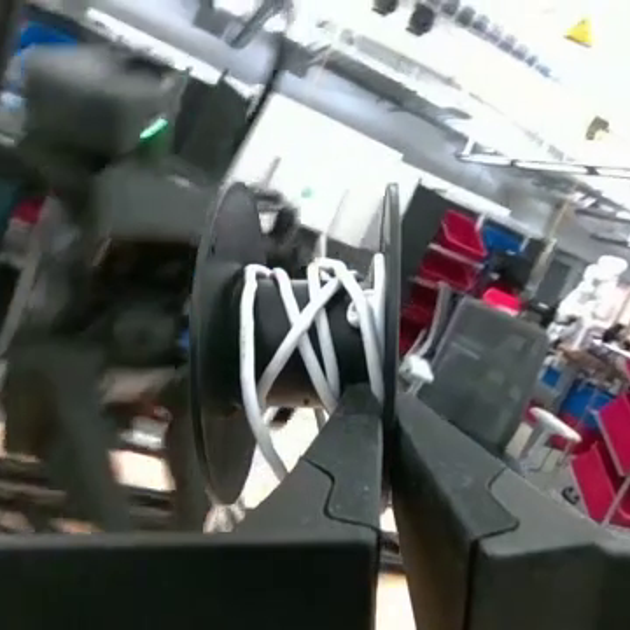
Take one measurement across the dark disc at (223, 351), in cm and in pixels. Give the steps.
Real span: about 6.4 cm
Edge pixels: (215, 499), (233, 184)
Span in pixels = sqrt((233 - 215)^2 + (499 - 184)^2) = 316 px
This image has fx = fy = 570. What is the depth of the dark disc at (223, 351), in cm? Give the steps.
Depth = focal length * real span / span in pixels = 570 * 6.4 / 316 = 11.5 cm
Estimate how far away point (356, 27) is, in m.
4.622
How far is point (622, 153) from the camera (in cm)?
506.8
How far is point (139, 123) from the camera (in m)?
0.257
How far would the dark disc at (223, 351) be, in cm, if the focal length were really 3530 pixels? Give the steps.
Depth = focal length * real span / span in pixels = 3530 * 6.4 / 316 = 71.5 cm
